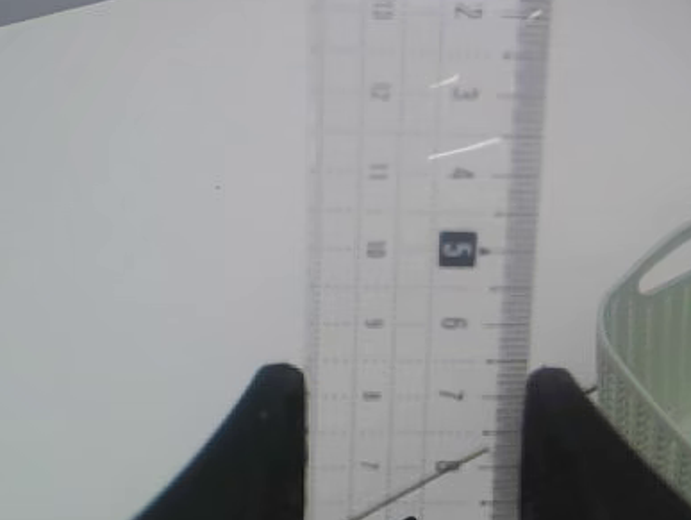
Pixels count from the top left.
How far back from the lens is pixel 38,413 (millimeters)? Just the number. 434
For this photo, is pixel 8,154 or pixel 507,442 closer to the camera? pixel 507,442
Work out how far pixel 38,413 is from pixel 8,154. Use millimeters. Just the number. 245
What depth would a depth sensor at the camera report for pixel 513,9 (millimeters)? Just the number. 106
If I'm looking through this camera, how far away is pixel 482,74 (millimeters)? Just the number. 108
